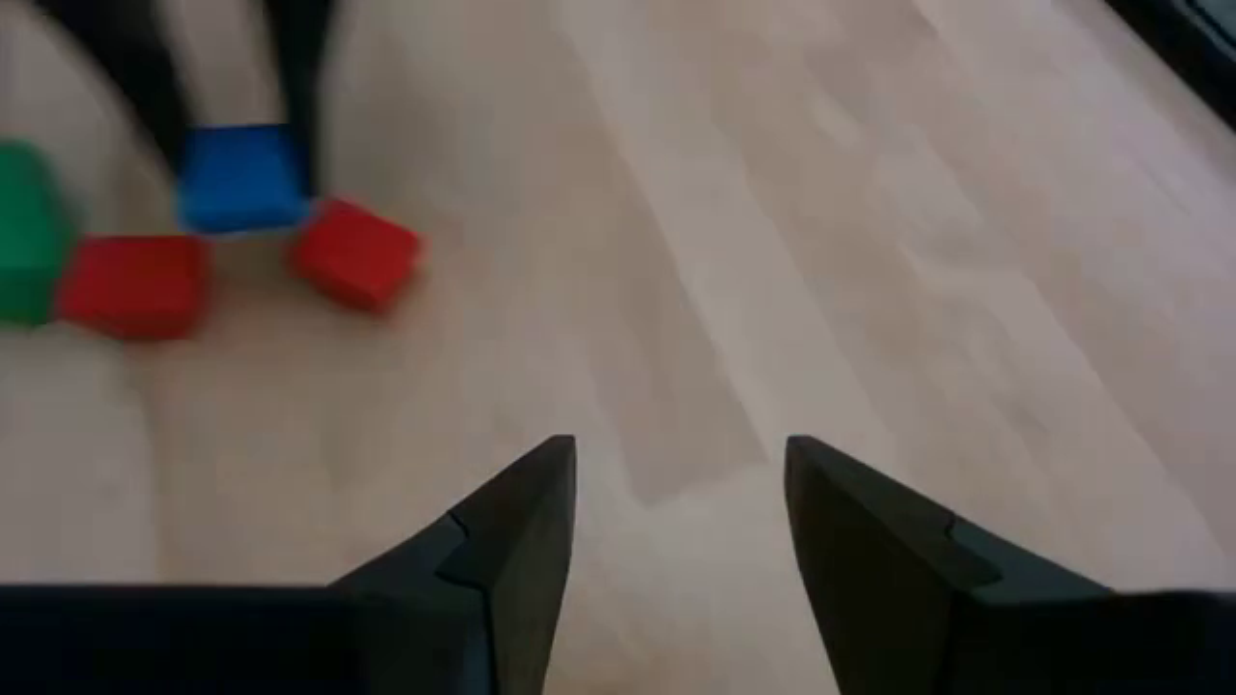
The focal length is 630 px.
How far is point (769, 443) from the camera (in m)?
0.219
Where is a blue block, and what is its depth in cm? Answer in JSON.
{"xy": [238, 176], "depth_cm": 19.1}
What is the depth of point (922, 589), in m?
0.065
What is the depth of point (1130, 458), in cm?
22.8
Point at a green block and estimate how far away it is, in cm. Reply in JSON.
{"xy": [35, 228], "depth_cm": 20.3}
